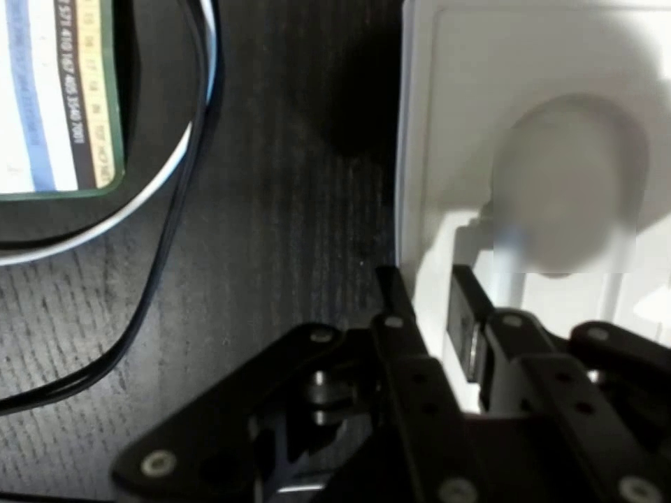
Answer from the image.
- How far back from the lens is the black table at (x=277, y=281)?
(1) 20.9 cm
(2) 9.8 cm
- (1) 20.9 cm
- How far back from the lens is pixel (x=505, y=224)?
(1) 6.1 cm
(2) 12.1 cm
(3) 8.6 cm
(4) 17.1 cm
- (4) 17.1 cm
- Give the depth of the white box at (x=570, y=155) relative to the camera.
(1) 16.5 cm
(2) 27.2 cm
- (1) 16.5 cm
